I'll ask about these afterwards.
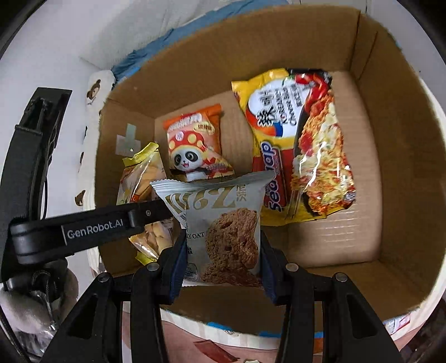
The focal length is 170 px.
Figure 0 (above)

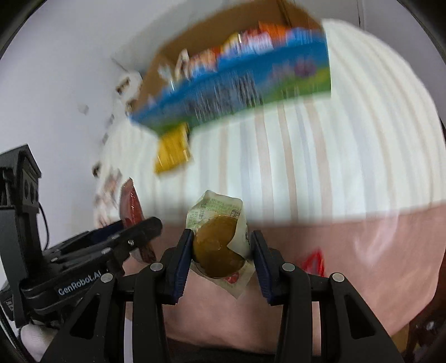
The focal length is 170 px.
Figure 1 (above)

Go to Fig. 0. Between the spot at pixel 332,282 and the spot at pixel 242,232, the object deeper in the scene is the spot at pixel 242,232.
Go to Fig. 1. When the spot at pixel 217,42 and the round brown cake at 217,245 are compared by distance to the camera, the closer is the round brown cake at 217,245.
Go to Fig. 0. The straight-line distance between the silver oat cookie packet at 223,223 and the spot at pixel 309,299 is 2.4 inches.
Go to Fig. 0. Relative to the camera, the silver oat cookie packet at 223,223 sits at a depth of 3.8 inches.
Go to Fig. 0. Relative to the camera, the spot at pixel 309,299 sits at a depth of 2.0 inches.
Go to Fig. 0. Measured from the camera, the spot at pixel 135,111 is 8.4 inches away.
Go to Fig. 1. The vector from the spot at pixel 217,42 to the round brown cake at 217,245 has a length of 18.6 inches.
